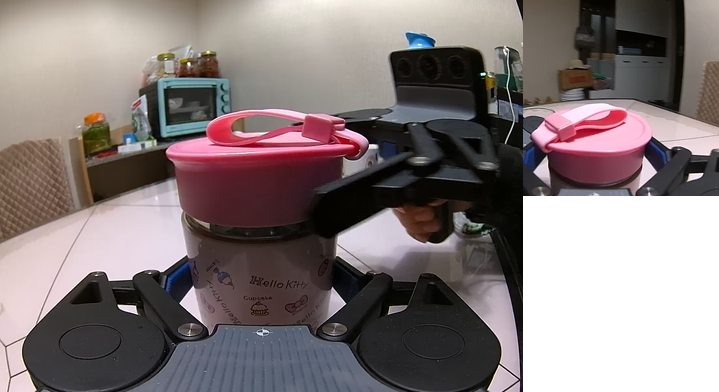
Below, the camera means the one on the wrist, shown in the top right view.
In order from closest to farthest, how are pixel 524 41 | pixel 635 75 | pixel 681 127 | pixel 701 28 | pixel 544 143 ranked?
pixel 544 143, pixel 681 127, pixel 701 28, pixel 524 41, pixel 635 75

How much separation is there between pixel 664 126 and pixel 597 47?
7.549ft

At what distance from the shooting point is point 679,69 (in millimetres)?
3138

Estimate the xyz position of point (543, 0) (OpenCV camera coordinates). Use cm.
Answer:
(-98.0, -129.6, 199.6)

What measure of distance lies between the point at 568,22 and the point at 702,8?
1774 mm

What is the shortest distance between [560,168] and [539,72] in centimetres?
237.0

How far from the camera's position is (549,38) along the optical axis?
2183 millimetres

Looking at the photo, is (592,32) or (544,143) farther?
(592,32)

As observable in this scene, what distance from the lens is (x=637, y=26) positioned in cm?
260.1

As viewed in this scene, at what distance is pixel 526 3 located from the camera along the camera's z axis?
1.878 m

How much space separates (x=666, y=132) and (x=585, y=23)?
2.309 meters

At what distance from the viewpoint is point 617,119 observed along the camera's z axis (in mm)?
139

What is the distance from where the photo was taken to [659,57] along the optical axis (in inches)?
118.44

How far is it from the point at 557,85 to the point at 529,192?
250.5 cm

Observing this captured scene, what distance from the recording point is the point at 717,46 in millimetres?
1185

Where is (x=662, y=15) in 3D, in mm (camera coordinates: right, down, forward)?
(757, -1408, 2873)

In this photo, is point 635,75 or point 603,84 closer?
point 603,84

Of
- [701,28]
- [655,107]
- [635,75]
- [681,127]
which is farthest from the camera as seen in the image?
[635,75]

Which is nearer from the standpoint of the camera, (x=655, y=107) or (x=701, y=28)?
(x=655, y=107)

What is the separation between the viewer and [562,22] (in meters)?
2.244

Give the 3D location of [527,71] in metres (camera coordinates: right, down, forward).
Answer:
(-1.186, -0.344, 2.108)

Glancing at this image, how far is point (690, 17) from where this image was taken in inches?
51.95

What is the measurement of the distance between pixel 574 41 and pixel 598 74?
57.7 centimetres
